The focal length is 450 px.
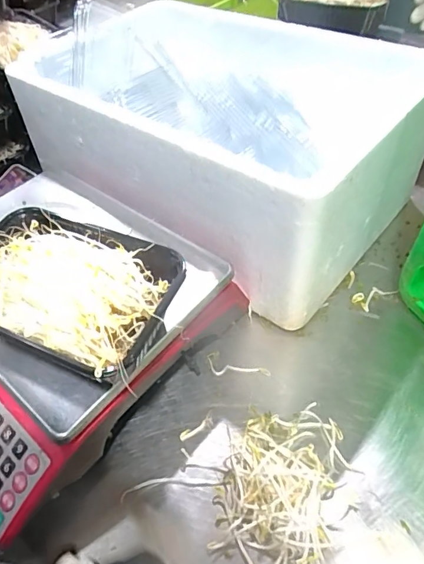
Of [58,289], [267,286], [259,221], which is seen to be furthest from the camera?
[267,286]

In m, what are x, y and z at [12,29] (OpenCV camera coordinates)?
(-0.320, -0.405, 0.671)

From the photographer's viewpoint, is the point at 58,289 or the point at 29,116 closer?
the point at 58,289

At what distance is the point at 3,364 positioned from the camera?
1.242 feet

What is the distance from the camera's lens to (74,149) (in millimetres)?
569

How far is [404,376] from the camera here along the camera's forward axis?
0.48 meters

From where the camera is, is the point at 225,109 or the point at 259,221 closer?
the point at 259,221

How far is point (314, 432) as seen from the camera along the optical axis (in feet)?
1.44

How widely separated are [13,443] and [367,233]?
1.386ft

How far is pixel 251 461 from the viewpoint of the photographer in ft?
1.39

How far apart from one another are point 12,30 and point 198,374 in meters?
0.61

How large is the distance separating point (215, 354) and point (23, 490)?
22.7cm

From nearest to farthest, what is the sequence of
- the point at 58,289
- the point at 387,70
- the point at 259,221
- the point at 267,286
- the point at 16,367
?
the point at 58,289 < the point at 16,367 < the point at 259,221 < the point at 267,286 < the point at 387,70

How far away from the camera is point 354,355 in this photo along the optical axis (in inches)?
19.66

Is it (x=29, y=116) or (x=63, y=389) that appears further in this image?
(x=29, y=116)

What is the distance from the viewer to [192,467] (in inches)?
16.61

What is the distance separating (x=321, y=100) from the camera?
0.63 metres

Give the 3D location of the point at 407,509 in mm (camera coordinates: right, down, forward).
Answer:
(162, 188, 399)

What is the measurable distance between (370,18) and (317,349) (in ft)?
1.86

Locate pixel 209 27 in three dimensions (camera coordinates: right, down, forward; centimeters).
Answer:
(-0.4, -39.4, 66.8)

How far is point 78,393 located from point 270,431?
188 mm

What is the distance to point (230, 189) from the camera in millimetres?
419

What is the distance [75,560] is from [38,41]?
660mm
